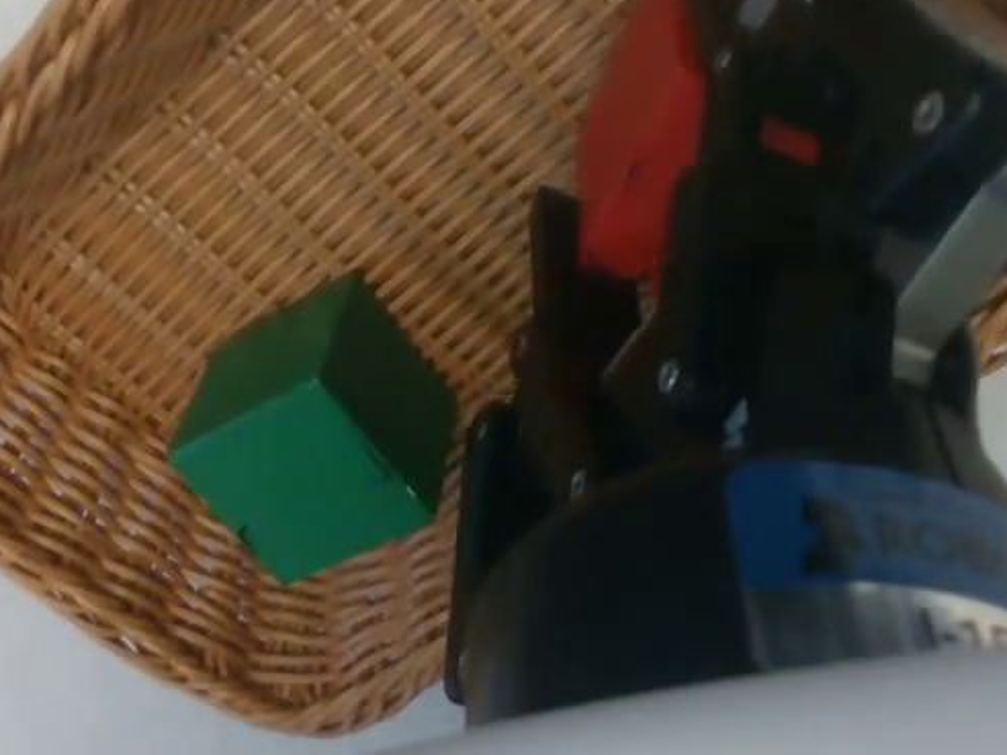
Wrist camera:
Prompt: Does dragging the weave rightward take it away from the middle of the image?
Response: no

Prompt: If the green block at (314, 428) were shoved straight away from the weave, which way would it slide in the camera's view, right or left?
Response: right

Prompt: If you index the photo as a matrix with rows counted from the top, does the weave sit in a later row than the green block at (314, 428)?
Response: no

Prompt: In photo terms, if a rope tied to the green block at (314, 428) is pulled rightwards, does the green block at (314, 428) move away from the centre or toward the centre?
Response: toward the centre

